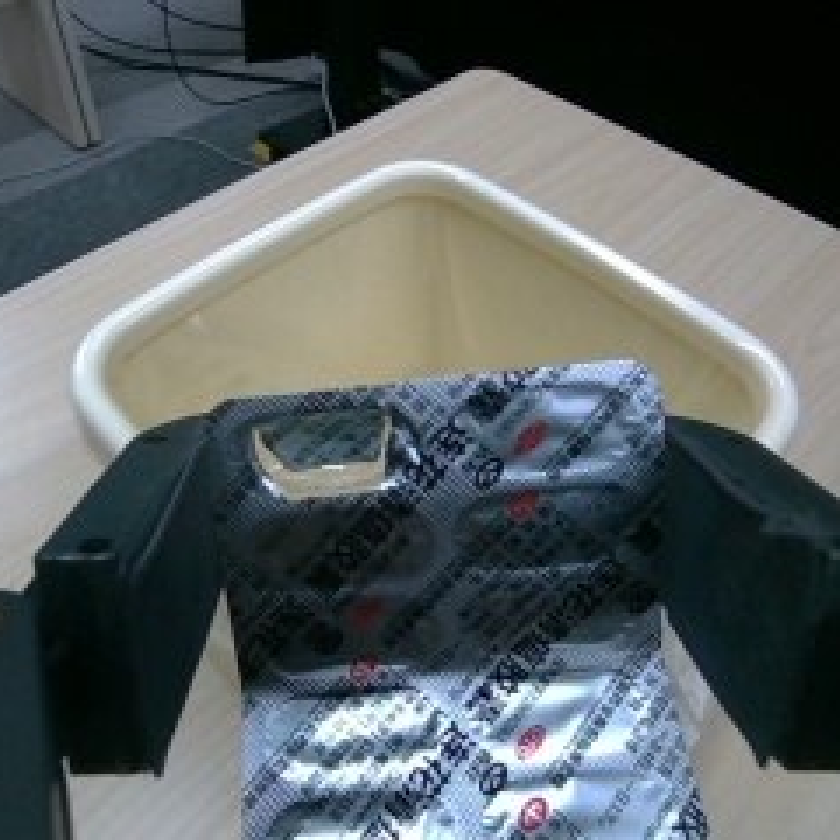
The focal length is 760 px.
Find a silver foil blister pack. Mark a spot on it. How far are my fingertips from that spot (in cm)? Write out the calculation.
Where the fingertips would meet: pixel (446, 471), depth ~ 11.4 cm
Silver foil blister pack: pixel (435, 505), depth ~ 9.6 cm
Ahead = object depth - fingertip depth = 9.6 - 11.4 = -1.8 cm
Right of the fingertips ~ -0.3 cm
Down from the fingertips ~ 0.3 cm
Distance = sqrt(ahead**2 + right**2 + down**2) = sqrt((-1.8)**2 + (-0.3)**2 + 0.3**2) = 1.8 cm
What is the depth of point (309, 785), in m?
0.090
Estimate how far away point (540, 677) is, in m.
0.097
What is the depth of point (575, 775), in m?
0.090
